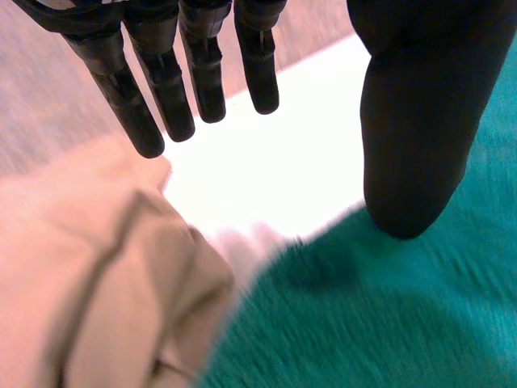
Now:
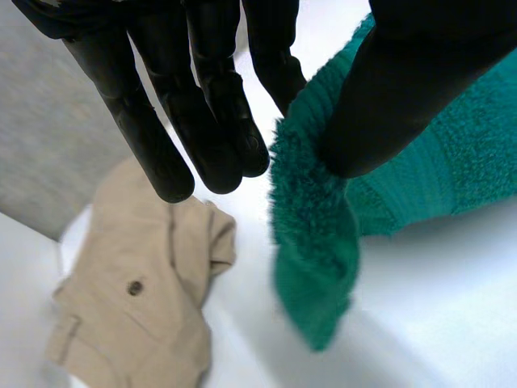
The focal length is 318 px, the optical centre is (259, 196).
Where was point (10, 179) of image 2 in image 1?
out of view
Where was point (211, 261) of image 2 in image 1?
[156, 363]
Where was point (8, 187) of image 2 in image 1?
out of view
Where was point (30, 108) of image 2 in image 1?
[18, 45]
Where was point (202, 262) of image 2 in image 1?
[132, 364]
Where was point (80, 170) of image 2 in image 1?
[62, 144]
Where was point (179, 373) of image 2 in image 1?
out of view
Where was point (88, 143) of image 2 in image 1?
[82, 112]
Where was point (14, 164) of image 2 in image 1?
out of view
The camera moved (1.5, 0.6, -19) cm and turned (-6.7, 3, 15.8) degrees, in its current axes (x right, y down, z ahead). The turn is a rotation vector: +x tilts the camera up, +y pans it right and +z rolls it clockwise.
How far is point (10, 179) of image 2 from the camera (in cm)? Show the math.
Same point in image 1: out of view, so can't triangulate
Depth: about 62.5 cm
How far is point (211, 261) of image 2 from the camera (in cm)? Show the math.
Same point in image 1: (156, 363)
Lens distortion: small
With the camera's turn undone = (156, 363) rotated by (6.7, -3, -15.8) degrees = (187, 343)
Disparity in y = 343 - 261 = 82 px
Pixels from centre = 343 - 196 = 147 px
Depth = (focal length * move down - pixels from centre * move ahead) / disparity = (318 * 0.6 - 147 * (-19)) / 82 = (190.8 - (-2793)) / 82 = 2983.8 / 82 = 36.4 cm
